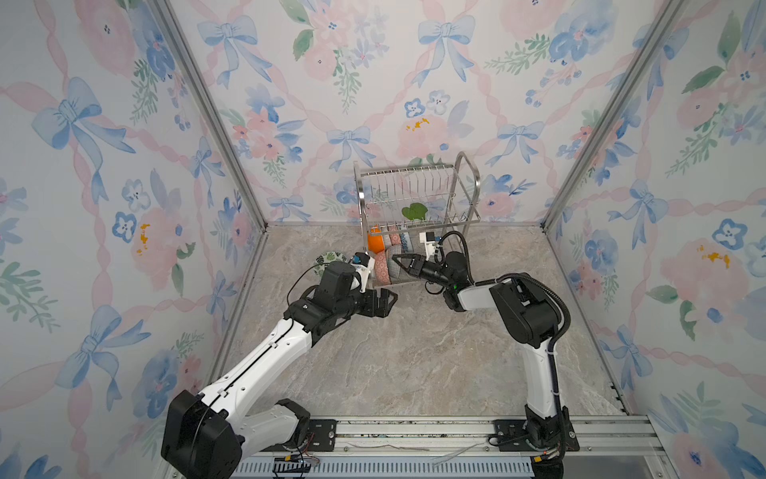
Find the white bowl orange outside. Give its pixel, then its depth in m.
(376, 245), 1.009 m
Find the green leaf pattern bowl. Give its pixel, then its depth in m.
(321, 260), 1.060 m
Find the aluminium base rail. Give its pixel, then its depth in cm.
(610, 438), 76.9 cm
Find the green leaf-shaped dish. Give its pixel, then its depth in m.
(416, 210), 0.882 m
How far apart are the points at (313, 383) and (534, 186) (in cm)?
102.9
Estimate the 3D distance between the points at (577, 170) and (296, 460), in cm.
122.7
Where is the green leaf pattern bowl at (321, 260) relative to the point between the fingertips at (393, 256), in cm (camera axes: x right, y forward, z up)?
-25.3, 13.3, -1.4
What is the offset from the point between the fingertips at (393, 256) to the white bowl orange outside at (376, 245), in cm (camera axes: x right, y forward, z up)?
-5.4, 8.2, 3.7
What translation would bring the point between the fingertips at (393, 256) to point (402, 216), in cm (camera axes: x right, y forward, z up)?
2.6, -5.2, 11.7
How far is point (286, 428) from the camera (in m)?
0.612
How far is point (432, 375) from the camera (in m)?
0.855
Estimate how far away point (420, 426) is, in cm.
77.2
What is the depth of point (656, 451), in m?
0.742
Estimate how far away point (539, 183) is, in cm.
111.9
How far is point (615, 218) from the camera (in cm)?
90.4
